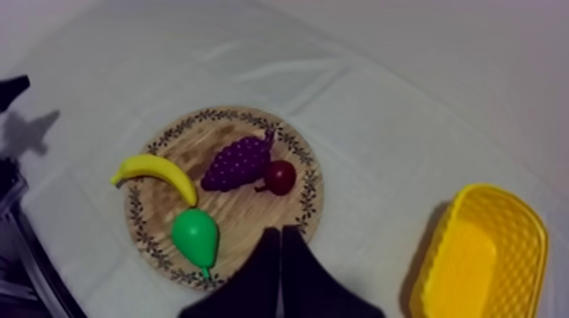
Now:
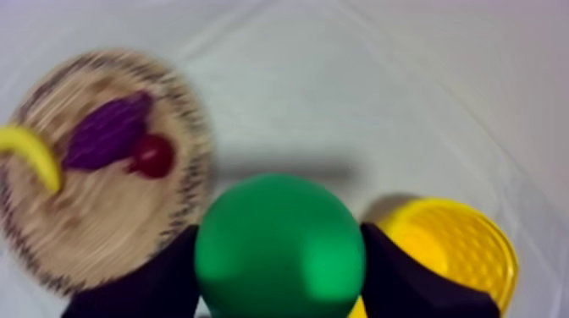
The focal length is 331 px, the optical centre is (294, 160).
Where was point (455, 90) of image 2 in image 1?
[483, 128]
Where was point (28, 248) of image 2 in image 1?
[159, 251]
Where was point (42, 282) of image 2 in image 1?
[172, 278]
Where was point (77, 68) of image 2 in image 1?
[201, 118]
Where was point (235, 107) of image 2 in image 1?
[334, 147]
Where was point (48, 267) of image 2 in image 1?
[179, 266]
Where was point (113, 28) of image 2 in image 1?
[231, 90]
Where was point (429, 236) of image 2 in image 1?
[479, 229]
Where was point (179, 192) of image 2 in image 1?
[301, 202]
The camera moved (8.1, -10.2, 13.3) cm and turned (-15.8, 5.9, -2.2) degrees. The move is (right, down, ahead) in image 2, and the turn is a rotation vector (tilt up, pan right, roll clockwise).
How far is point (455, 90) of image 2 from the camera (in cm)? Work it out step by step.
Same point in image 1: (483, 128)
Lens distortion: too large to triangulate
Depth ≈ 42.1 cm
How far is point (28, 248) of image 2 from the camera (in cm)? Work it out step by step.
Same point in image 1: (159, 251)
Lens distortion: too large to triangulate
Depth ≈ 28.8 cm
